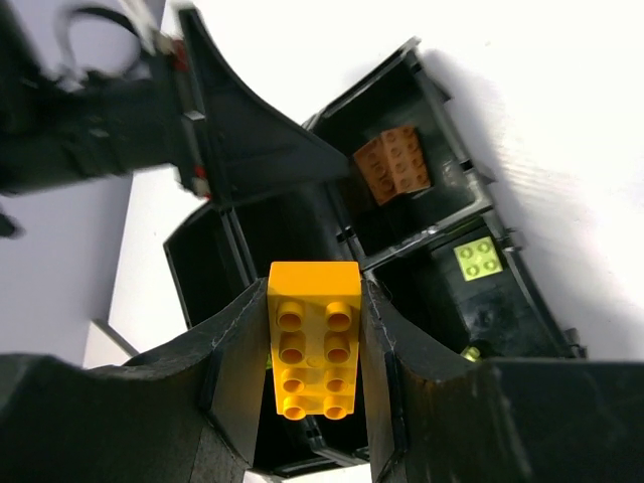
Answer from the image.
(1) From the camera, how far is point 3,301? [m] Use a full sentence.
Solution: From the lens, point 3,301 is about 0.608 meters away.
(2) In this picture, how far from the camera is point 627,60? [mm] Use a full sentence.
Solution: Point 627,60 has a depth from the camera of 298 millimeters.
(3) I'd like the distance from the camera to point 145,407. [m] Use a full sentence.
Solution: From the lens, point 145,407 is about 0.051 meters away.
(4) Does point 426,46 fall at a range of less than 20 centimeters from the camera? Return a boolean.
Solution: false
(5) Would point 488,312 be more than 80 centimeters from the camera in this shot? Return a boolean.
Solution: false
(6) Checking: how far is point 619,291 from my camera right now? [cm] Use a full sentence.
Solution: From the viewpoint of this photo, point 619,291 is 30.7 centimeters away.
